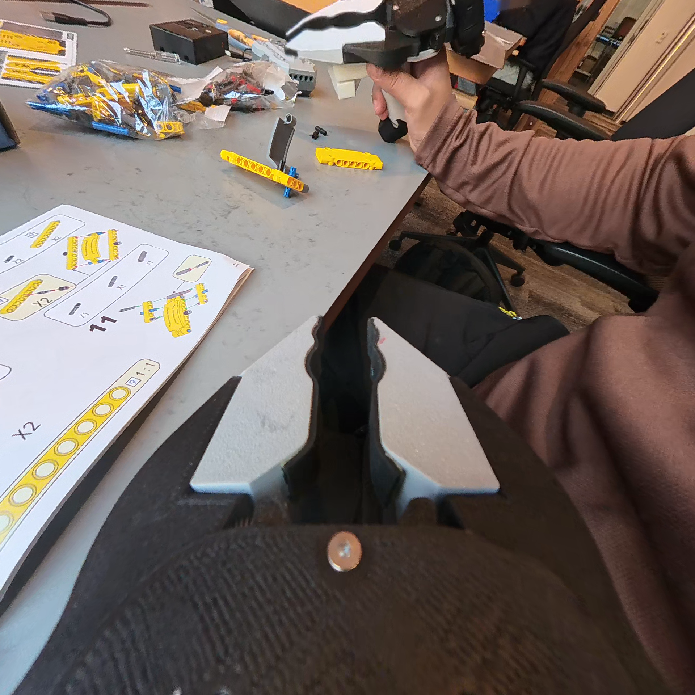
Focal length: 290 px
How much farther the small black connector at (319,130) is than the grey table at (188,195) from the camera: 4.9 inches.
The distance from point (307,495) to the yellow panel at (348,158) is 13.0 inches.
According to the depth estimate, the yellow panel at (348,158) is 12.5 inches from the camera.
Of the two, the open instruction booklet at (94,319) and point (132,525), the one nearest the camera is point (132,525).
